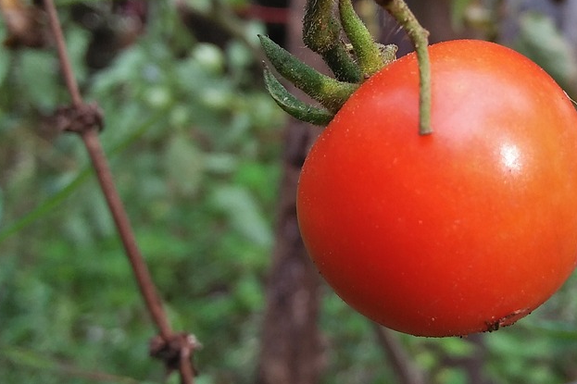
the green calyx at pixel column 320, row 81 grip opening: 0.6 in
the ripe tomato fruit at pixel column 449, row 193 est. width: 1.7 in
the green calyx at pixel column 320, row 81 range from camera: 6.5 in
